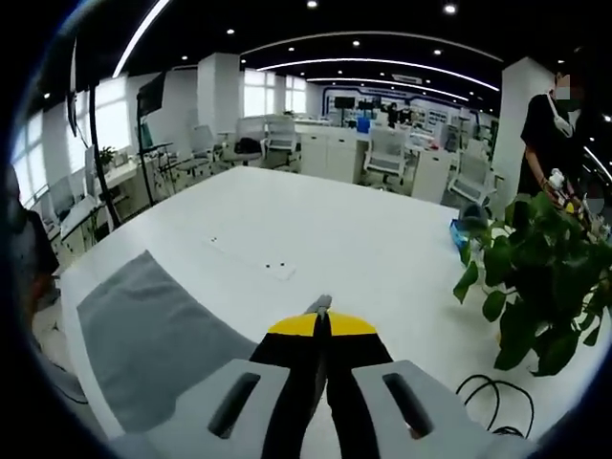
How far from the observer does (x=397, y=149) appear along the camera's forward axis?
224.3cm

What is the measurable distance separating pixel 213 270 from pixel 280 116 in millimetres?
2772

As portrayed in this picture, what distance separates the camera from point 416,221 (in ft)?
2.158

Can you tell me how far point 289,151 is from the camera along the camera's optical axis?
9.037 ft

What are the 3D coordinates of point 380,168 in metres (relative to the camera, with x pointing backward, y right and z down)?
(-2.365, 0.780, -0.694)

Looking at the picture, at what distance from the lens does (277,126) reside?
2685 millimetres

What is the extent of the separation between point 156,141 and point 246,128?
2469 mm

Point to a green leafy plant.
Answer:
(535, 287)

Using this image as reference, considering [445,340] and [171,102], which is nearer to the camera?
[445,340]

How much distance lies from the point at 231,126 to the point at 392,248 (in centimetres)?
454.0

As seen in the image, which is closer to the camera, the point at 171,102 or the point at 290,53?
the point at 171,102

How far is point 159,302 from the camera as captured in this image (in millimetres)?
324

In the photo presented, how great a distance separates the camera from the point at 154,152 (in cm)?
170.6

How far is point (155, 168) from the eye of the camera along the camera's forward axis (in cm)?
172.2

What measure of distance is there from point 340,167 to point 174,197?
7.119 feet

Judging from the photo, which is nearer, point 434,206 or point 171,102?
point 434,206

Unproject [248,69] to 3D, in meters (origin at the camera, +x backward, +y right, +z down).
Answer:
(-4.230, -1.959, -4.408)

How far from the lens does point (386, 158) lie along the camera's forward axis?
7.533ft
